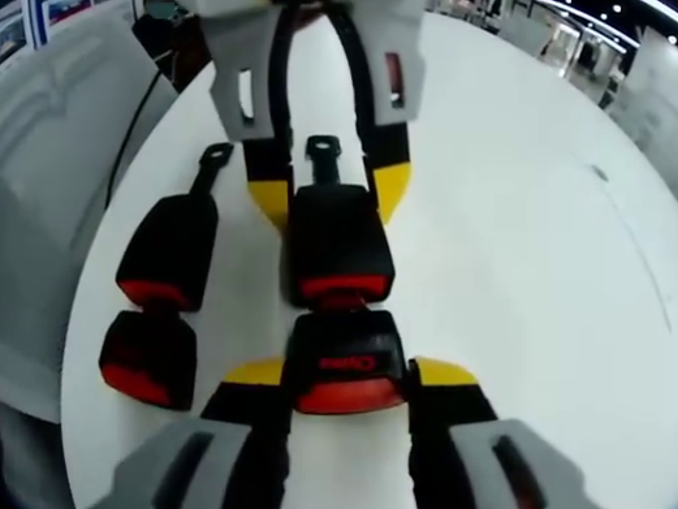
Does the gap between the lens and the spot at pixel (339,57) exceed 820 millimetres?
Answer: no
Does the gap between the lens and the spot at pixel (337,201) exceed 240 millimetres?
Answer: no
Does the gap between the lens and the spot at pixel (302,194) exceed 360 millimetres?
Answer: no
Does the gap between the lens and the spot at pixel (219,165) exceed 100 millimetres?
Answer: yes
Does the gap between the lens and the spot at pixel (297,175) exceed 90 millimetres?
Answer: yes
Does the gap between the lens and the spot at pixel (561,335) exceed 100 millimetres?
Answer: yes
